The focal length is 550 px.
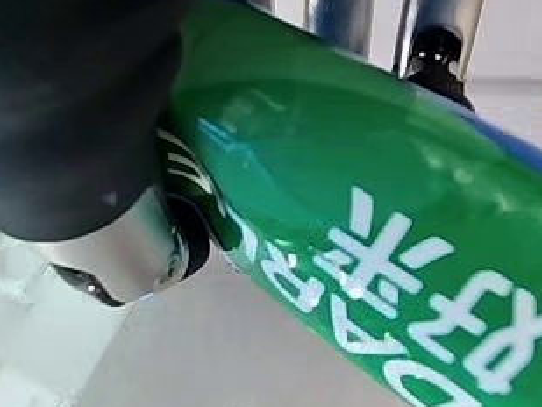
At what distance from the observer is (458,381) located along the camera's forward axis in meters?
0.074

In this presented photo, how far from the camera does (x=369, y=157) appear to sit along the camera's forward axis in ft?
0.260

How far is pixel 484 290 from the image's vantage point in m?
0.067

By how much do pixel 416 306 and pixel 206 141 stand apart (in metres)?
0.042

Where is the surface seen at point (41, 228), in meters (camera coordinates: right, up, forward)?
(-0.033, -0.004, 0.079)

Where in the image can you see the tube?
[448,313]

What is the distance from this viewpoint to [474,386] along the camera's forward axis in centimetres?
7.2

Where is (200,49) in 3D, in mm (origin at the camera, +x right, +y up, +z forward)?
(-11, 25, 90)

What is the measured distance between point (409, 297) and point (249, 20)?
0.052m

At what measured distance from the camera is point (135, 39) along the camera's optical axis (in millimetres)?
65

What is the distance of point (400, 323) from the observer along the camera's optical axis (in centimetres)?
7.8

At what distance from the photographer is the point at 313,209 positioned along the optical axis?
0.082 metres

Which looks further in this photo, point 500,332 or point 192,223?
point 192,223

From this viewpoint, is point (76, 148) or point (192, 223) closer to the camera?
point (76, 148)

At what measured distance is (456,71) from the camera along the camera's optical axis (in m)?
0.132

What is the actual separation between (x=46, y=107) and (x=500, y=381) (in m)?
0.063

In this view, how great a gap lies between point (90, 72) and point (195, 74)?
0.092 ft
